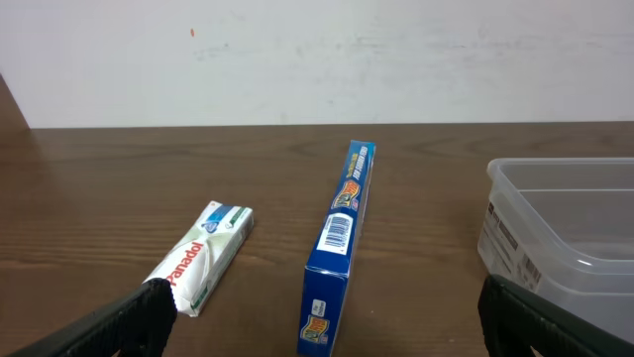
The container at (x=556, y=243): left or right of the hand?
right

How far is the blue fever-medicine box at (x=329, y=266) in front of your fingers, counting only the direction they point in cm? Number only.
7.4

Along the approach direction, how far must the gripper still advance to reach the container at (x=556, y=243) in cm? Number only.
9.6

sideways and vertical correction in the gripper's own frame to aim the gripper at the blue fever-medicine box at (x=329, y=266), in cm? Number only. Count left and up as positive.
(-0.6, -5.5)

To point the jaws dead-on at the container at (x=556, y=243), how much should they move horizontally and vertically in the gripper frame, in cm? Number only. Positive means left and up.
(-15.3, -5.6)

